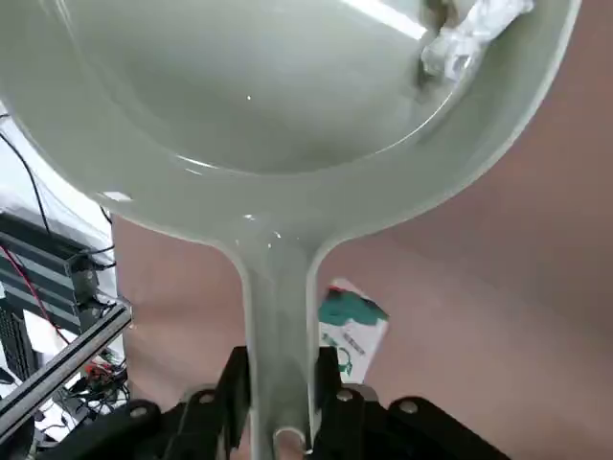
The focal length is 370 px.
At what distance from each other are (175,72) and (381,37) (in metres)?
0.10

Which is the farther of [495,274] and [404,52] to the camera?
[495,274]

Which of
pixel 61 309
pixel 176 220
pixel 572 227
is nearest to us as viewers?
pixel 176 220

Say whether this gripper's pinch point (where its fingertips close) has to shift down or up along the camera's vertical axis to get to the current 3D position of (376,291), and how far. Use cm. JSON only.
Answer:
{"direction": "down", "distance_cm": 2.9}

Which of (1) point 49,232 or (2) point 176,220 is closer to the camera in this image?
(2) point 176,220

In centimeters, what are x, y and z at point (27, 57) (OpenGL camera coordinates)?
(-11.0, 6.8, -14.5)

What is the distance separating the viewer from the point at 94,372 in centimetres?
101.0

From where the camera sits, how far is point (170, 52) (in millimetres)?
171

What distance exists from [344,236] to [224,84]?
96mm

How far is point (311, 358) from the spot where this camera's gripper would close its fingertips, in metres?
0.02

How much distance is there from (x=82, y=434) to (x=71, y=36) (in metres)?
0.16

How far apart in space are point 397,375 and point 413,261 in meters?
0.22

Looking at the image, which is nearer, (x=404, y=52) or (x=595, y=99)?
(x=404, y=52)

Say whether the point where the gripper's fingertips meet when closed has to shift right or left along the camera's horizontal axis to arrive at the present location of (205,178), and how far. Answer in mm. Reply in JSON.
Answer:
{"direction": "left", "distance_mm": 39}

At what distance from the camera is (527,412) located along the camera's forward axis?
0.52 meters

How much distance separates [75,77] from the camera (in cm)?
15.9

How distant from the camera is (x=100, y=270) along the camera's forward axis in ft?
2.49

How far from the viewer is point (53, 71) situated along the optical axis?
15.2 cm

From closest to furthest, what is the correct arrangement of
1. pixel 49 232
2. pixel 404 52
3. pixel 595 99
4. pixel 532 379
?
pixel 404 52 → pixel 595 99 → pixel 532 379 → pixel 49 232

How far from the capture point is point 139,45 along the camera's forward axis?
16.9 centimetres

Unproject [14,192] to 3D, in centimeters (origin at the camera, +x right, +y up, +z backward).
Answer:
(-58.4, 7.9, -73.3)

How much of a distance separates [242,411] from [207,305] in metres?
0.58

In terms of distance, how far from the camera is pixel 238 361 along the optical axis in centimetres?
13.5

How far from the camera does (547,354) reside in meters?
0.46

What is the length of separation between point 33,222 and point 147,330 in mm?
325

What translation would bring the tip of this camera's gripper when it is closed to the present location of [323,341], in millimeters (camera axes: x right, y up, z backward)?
(34, -126, -453)

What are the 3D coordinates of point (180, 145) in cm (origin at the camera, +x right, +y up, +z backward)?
(-6.1, 4.2, -17.8)
